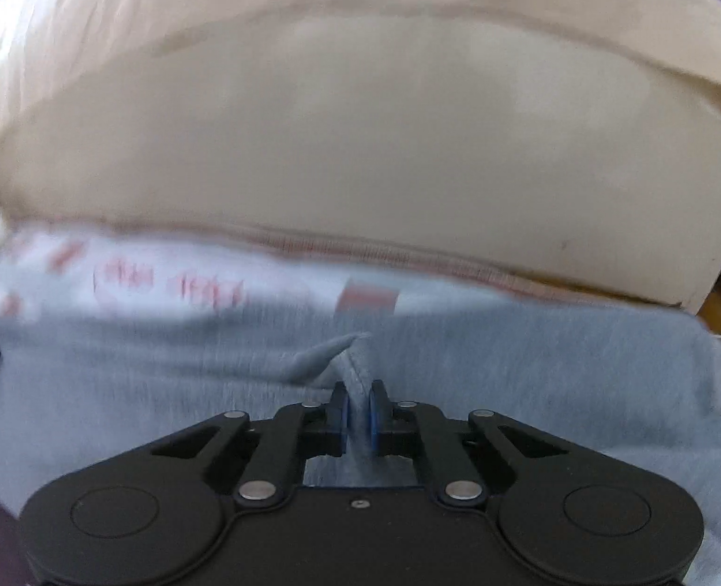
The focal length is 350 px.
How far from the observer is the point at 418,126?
10.27 inches

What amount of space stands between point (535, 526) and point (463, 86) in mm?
281

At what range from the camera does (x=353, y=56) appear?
0.23m

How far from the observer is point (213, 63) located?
0.25 metres

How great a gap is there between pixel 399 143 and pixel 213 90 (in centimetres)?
18.7

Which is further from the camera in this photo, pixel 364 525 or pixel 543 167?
pixel 543 167

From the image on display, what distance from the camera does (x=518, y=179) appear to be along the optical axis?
267 mm

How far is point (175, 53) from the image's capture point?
24.7 centimetres

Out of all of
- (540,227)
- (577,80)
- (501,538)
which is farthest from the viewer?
(540,227)

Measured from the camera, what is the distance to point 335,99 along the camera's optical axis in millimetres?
260

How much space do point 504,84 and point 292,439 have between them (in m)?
0.28

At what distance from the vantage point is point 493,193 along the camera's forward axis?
0.28 meters

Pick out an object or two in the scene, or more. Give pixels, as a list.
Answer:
- grey garment (528, 360)

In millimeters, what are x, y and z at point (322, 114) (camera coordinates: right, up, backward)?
(-33, 155, -271)

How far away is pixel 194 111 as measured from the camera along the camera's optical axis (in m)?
0.29

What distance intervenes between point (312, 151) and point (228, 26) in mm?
152

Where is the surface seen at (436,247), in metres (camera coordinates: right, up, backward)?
(0.073, 0.044, -0.326)

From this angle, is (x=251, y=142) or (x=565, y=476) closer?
(x=565, y=476)
